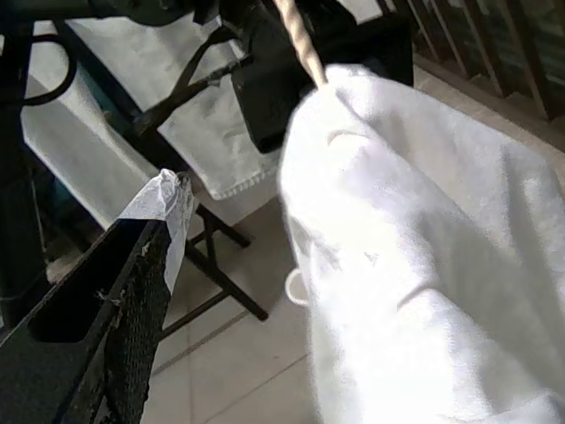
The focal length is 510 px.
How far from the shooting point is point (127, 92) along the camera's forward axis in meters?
0.881

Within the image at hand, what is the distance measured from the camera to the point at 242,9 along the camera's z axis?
0.339m

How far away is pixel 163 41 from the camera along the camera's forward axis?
2.708 ft

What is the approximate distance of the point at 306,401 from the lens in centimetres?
106.5

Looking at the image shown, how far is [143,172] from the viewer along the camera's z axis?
91.7cm

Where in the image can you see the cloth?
(441, 274)

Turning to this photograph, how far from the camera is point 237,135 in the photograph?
3.021 feet
